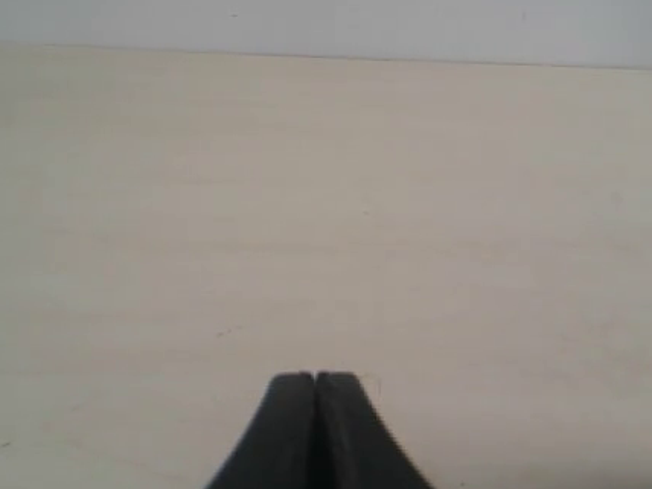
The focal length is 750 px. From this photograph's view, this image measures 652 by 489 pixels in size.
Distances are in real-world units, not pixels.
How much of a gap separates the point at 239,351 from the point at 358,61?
0.37m

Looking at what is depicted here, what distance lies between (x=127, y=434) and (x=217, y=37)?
418 mm

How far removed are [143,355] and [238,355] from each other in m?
0.04

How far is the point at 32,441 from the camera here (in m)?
0.32

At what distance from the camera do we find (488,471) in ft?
1.06

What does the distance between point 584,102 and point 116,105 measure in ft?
1.23

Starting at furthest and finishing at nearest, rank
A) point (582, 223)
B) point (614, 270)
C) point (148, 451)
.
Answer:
1. point (582, 223)
2. point (614, 270)
3. point (148, 451)

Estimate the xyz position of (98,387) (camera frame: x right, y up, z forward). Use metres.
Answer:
(-0.104, -0.065, 0.342)

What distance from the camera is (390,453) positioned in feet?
0.30

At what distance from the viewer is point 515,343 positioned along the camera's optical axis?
385mm

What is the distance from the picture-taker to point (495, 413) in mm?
347

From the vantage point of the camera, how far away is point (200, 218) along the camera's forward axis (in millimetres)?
453

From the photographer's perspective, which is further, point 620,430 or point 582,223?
point 582,223

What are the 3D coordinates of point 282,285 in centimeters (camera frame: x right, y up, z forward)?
(-2.4, -2.2, 40.8)

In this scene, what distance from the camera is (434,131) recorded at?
1.844 feet

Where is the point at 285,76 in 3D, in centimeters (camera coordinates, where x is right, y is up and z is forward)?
(-3.4, 14.0, 62.4)

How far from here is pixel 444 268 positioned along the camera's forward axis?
430 mm

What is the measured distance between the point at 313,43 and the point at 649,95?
0.948ft

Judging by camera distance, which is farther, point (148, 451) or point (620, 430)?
point (620, 430)

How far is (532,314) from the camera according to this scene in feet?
1.33

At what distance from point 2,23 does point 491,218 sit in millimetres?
442

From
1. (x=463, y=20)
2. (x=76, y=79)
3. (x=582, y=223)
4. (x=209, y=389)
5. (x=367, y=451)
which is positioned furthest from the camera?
(x=463, y=20)

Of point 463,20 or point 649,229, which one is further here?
point 463,20
